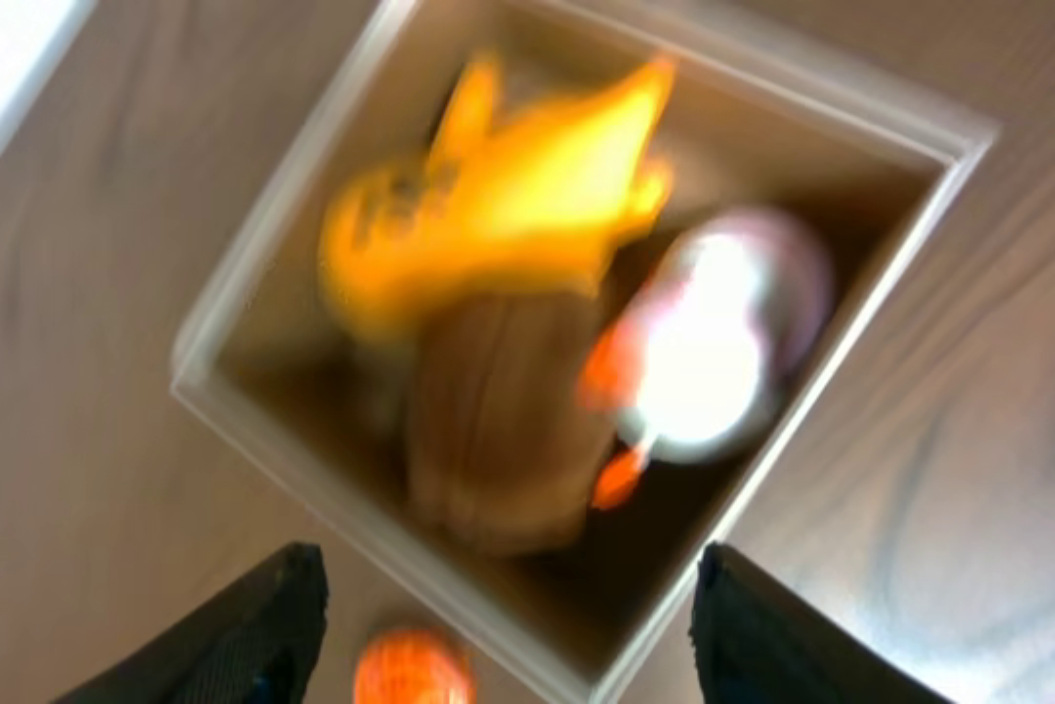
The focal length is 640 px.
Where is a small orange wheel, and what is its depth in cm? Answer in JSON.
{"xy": [411, 671], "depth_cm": 27.1}
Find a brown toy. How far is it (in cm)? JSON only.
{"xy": [506, 442], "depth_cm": 21.2}
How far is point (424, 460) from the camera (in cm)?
22.7
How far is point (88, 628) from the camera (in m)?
0.355
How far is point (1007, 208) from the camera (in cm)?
24.6
